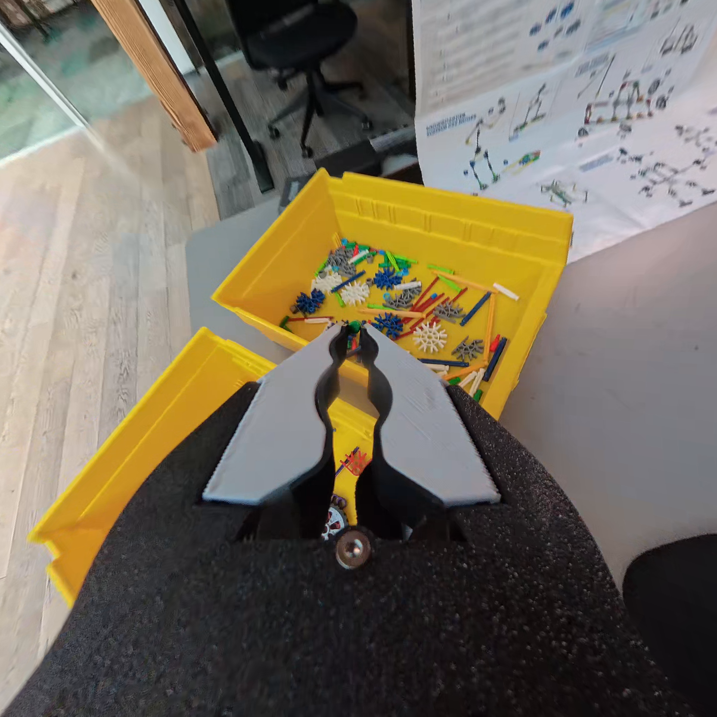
Can you tell how far the point at (585,422) is from the camera (inches)? Leave out the unit. -> 11.2
Is the point at (483,72) less than 30 inches away from where the picture was taken? -> Yes.
Which of the two, the point at (109,426) or the point at (217,159), is further from the camera? -> point at (217,159)
Which is closer: the point at (220,465), the point at (120,480)? -> point at (220,465)
